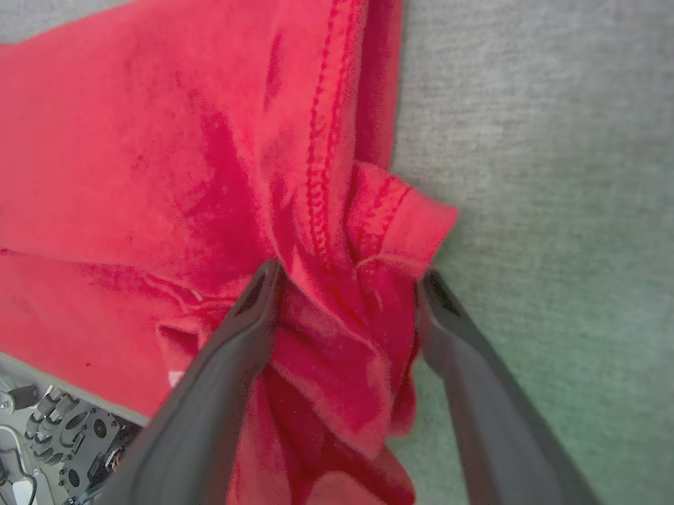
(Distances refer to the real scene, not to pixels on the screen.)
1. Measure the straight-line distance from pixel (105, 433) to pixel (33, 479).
Taking depth into account, pixel (105, 433) and pixel (33, 479) are 634 mm apart.
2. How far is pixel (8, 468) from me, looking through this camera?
The camera is separated from pixel (8, 468) by 857 mm.
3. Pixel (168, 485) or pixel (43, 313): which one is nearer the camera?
In this photo, of pixel (168, 485) and pixel (43, 313), the one closer to the camera is pixel (168, 485).
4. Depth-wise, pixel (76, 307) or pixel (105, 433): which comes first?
Between pixel (76, 307) and pixel (105, 433), the lens is nearest to pixel (76, 307).
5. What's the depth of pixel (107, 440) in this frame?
The z-distance from the camera to pixel (107, 440) is 424 mm.
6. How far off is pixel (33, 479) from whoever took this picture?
The picture puts pixel (33, 479) at a depth of 778 mm.
